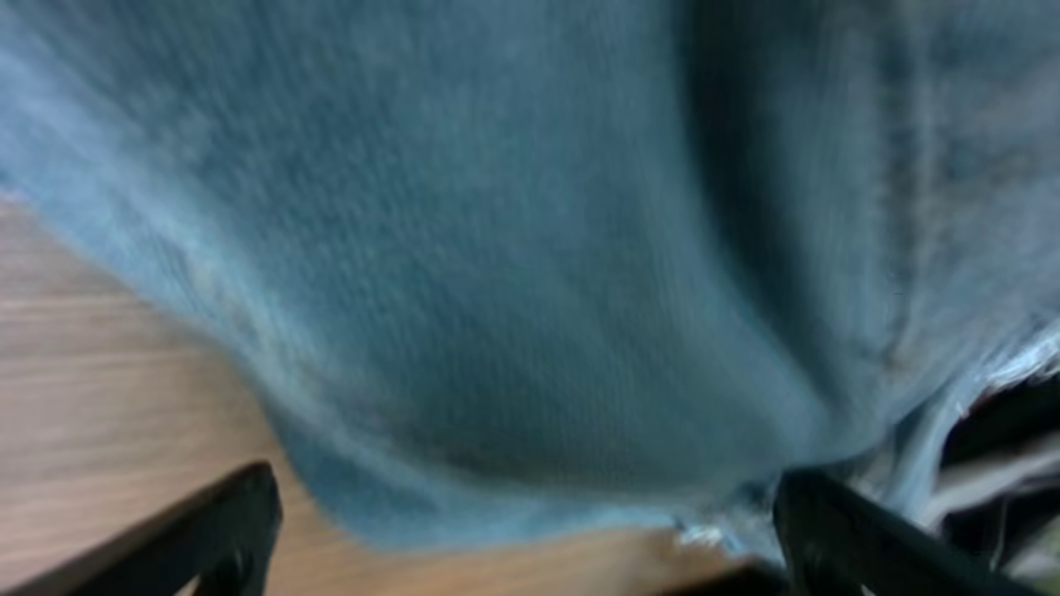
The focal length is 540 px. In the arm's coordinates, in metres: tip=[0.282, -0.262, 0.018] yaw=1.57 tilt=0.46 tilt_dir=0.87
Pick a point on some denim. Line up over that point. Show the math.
Denim: at (608, 255)
Where the gripper would land: (489, 395)
Gap right in the image ≈ 0.027 m
Gap up in the image ≈ 0.026 m
Image right, in the arm's axes = (cos(yaw), sin(yaw)) = (cos(1.57), sin(1.57)) = (0.001, 1.000)
Image up, in the arm's axes = (-sin(yaw), cos(yaw)) = (-1.000, 0.001)
Move = gap right × image right + gap up × image up = 0.027 × (0.001, 1.000) + 0.026 × (-1.000, 0.001) = (-0.026, 0.027) m
New position = tip + move = (0.282, -0.262) + (-0.026, 0.027) = (0.256, -0.235) m
Length of the move = √((-0.026)² + 0.027²) = 0.037 m
Lined up before the move (within 0.02 m)? 0.037 ≥ 0.02, so no
